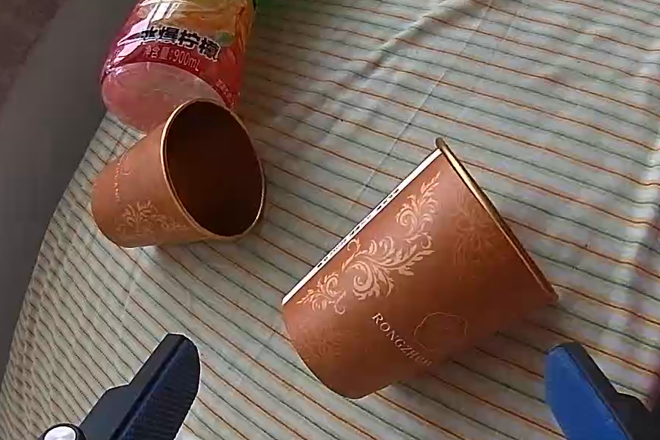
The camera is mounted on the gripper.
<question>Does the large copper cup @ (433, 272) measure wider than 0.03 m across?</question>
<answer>yes</answer>
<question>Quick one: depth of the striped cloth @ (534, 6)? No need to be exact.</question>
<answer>0.22 m</answer>
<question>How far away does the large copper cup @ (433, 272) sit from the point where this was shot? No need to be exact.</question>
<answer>0.14 m</answer>
